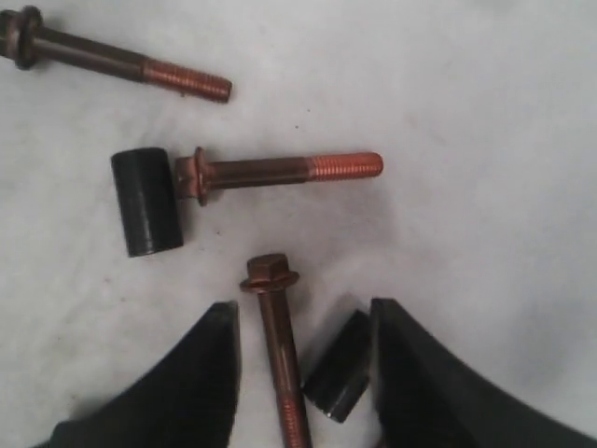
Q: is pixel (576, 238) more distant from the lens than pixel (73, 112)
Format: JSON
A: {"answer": true}
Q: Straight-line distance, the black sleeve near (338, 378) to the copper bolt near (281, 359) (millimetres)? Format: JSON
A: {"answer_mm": 20}
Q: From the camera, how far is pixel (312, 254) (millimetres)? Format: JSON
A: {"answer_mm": 170}
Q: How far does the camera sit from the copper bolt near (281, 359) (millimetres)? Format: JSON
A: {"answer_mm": 157}
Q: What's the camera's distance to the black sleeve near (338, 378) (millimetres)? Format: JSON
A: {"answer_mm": 155}
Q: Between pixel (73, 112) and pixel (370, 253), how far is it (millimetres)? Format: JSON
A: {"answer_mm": 116}
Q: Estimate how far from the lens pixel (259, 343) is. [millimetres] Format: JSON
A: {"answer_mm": 165}
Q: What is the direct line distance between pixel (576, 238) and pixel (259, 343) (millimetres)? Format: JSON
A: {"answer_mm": 135}
